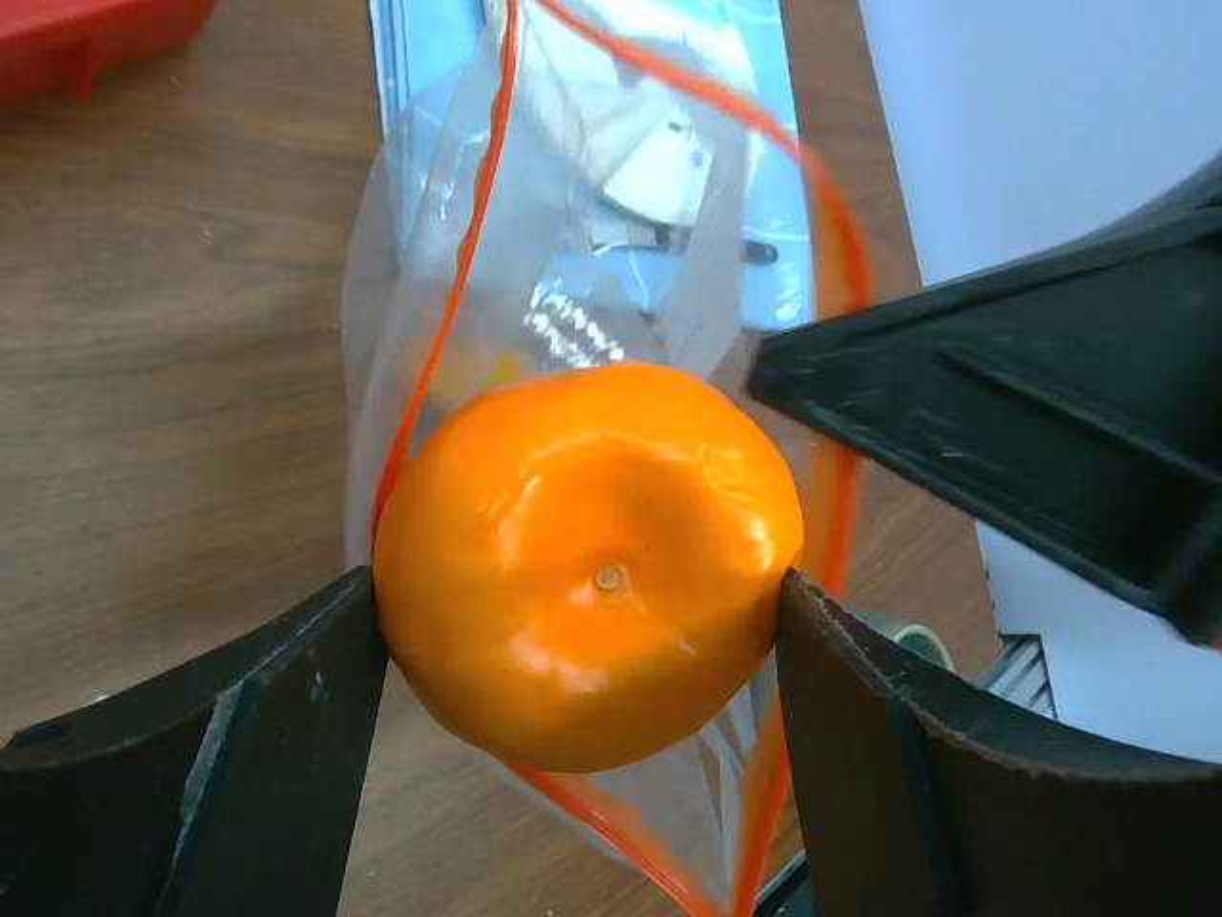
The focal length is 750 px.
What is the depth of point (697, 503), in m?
0.126
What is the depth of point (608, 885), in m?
0.355
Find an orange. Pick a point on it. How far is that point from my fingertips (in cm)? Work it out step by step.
Where the fingertips would meet: at (582, 587), depth: about 14.8 cm
Orange: at (587, 543), depth: about 12.9 cm
Forward = object depth - fingertip depth = 12.9 - 14.8 = -1.9 cm
Right of the fingertips: about 0.2 cm
Down from the fingertips: about -1.1 cm
Total distance = sqrt(forward^2 + right^2 + down^2) = sqrt((-1.9)^2 + 0.2^2 + (-1.1)^2) = 2.2 cm
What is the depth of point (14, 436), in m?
0.230
